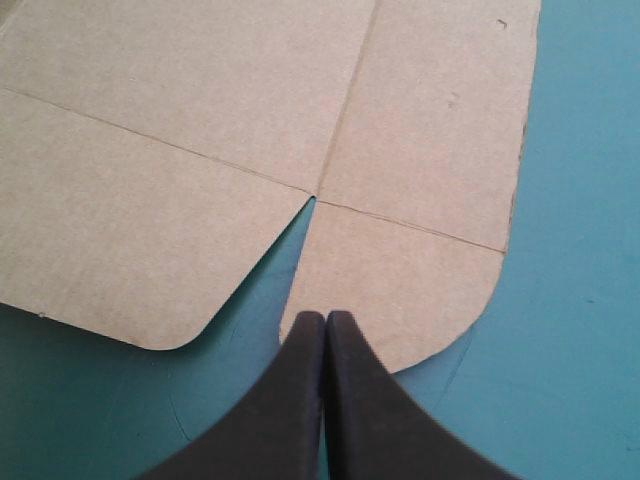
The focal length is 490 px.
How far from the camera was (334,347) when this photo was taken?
9.8 centimetres

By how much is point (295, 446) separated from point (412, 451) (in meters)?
0.015

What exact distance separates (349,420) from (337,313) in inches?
1.68

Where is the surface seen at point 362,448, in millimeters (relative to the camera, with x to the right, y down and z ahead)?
(6, 31, 66)

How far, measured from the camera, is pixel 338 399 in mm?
82

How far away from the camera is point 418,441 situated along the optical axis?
0.225 ft

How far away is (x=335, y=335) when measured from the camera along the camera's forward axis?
103 mm

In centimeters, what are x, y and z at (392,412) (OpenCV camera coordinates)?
(1.1, 3.0, 7.7)

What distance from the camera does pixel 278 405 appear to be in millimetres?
78

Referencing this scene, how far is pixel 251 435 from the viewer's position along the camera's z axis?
0.069 meters

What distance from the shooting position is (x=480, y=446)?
0.175 metres

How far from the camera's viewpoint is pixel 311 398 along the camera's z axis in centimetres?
8.2

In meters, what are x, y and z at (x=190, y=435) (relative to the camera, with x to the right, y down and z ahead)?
(-0.044, 0.075, 0.170)

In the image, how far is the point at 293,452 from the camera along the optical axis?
65mm
